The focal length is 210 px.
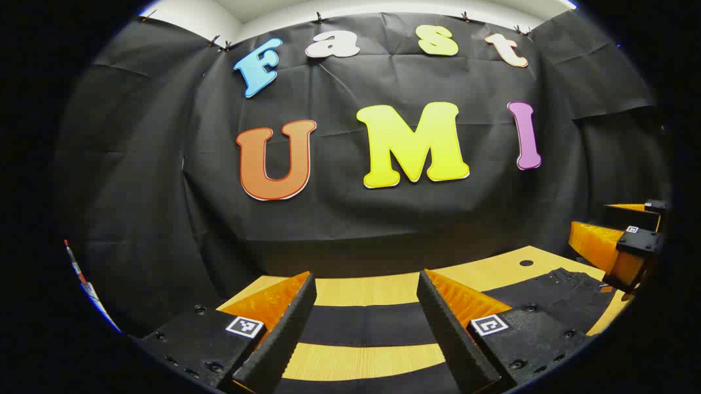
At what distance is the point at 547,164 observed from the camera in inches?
19.29

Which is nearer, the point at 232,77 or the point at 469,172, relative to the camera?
the point at 469,172

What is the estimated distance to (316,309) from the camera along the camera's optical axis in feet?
1.482

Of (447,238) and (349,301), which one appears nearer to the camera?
(349,301)

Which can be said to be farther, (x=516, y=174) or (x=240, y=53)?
(x=240, y=53)

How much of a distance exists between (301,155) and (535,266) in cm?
88.4

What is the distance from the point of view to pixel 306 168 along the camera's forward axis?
2.060 ft

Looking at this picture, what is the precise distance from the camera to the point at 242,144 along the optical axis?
25.58 inches

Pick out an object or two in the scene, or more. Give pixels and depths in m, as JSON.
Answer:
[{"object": "wooden table", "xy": [371, 291], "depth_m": 0.541}, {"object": "black cloth wall", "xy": [371, 233], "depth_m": 0.610}]

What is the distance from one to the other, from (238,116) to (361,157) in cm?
52.0

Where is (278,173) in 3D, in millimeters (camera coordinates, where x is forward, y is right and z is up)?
(636, -232, 83)

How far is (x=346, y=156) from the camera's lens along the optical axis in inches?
24.28

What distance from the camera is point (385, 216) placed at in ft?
1.973

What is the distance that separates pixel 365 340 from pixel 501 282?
1.376 ft

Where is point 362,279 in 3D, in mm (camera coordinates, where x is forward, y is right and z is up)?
(629, 34, -306)

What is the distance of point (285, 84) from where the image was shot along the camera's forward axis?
2.133ft

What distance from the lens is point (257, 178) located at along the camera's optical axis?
25.22 inches

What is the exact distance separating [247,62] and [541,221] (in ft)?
4.629
